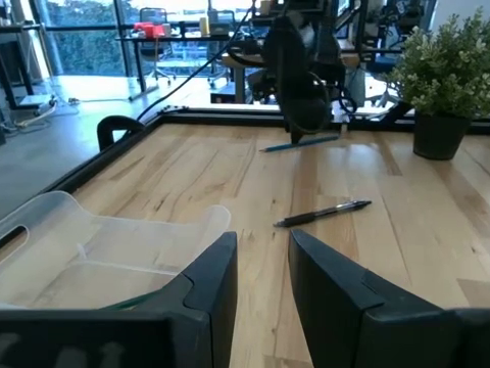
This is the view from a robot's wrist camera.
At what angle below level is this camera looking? Approximately 28°
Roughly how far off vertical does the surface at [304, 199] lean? Approximately 90°
